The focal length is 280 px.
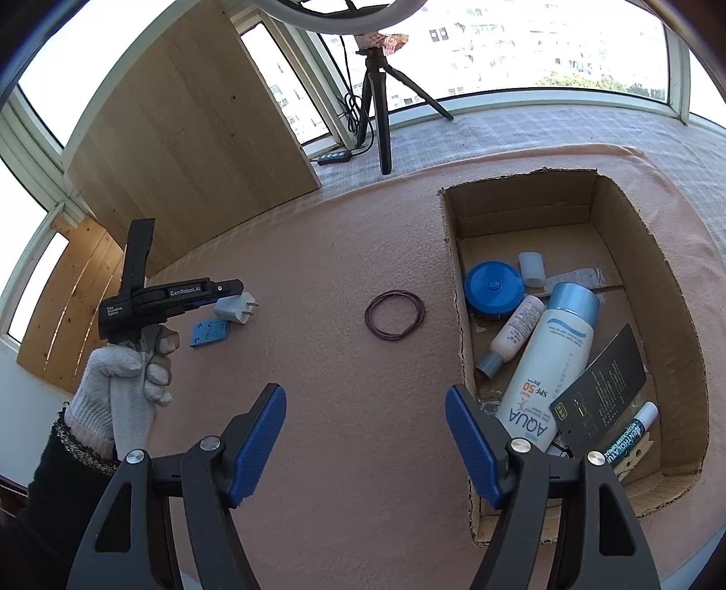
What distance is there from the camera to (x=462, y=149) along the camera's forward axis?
1.105 feet

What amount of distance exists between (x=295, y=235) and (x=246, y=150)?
0.172m

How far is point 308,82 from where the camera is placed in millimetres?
337

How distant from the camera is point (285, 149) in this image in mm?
357

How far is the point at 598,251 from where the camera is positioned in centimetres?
18.7

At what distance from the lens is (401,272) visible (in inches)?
10.52

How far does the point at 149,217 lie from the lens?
437mm

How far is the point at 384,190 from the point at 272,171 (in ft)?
0.623

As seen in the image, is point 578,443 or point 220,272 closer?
point 578,443

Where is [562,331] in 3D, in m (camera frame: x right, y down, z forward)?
(0.131, 0.011, 0.152)

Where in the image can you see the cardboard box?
(654, 272)

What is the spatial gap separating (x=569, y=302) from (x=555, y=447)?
10.0cm

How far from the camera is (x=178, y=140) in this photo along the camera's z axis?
12.69 inches

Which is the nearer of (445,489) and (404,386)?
(445,489)

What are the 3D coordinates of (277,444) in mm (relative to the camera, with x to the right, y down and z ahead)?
(-81, 120, 229)

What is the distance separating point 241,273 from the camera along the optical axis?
1.243ft

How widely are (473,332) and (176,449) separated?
1.225 feet

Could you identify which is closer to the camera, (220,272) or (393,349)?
(393,349)

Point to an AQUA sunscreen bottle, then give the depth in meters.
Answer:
[545,377], 0.144 meters
